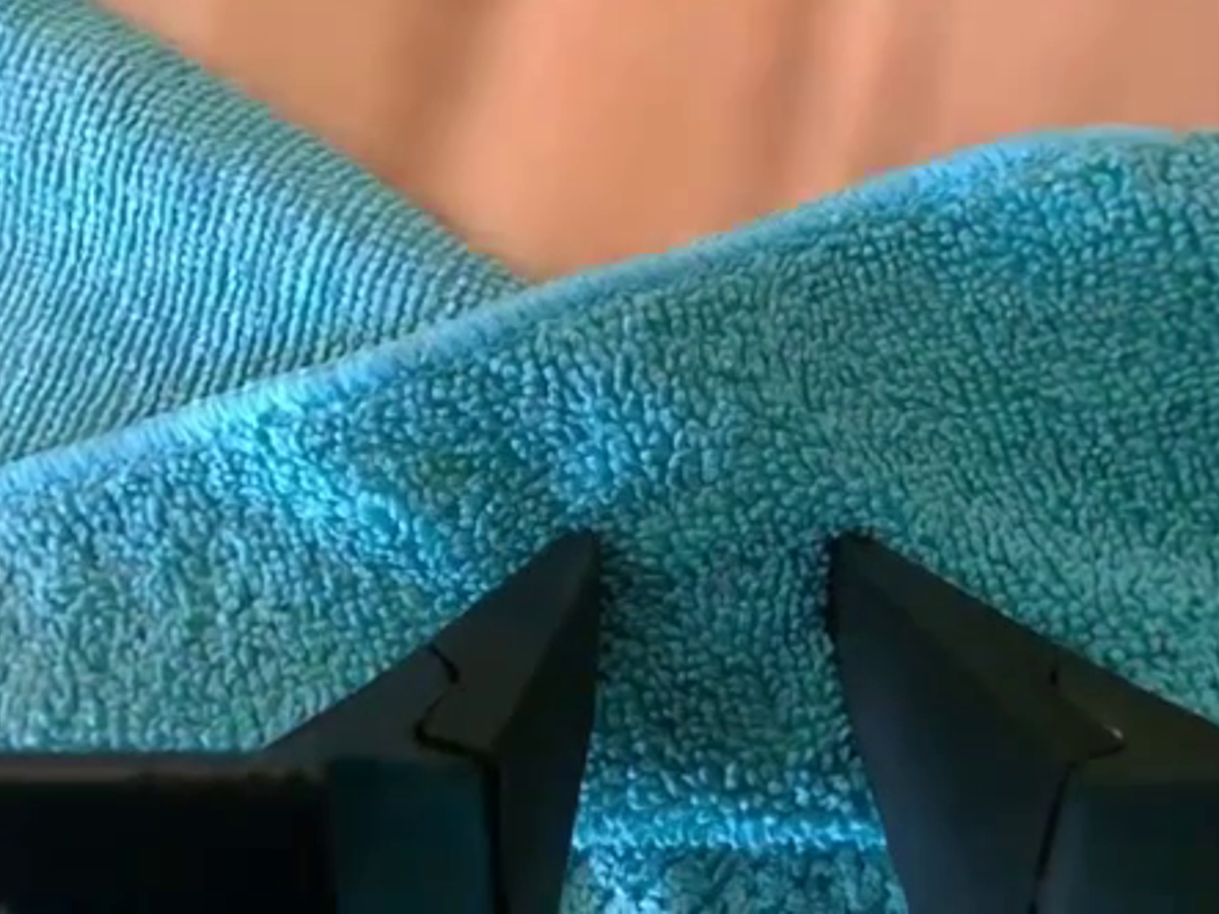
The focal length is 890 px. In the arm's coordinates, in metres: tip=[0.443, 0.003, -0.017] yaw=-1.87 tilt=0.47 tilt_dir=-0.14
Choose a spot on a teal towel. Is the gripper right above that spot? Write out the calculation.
Teal towel: pixel (711, 518)
Spot straight below the gripper: (733, 581)
Gap right in the picture: about -0.002 m
Gap up in the picture: about 0.008 m
Picture right, in the arm's axes = (cos(yaw), sin(yaw)) = (cos(-1.87), sin(-1.87)) = (-0.295, -0.956)
Picture up, in the arm's axes = (-sin(yaw), cos(yaw)) = (0.956, -0.295)
Move = gap right * picture right + gap up * picture up = -0.002 * (-0.295, -0.956) + 0.008 * (0.956, -0.295) = (0.008, 0.000) m
New position = tip + move = (0.443, 0.003) + (0.008, 0.000) = (0.451, 0.003) m
Distance to move = sqrt(0.008^2 + 0.000^2) = 0.008 m
Lined up (within 0.02 m)? 0.008 < 0.02, so yes
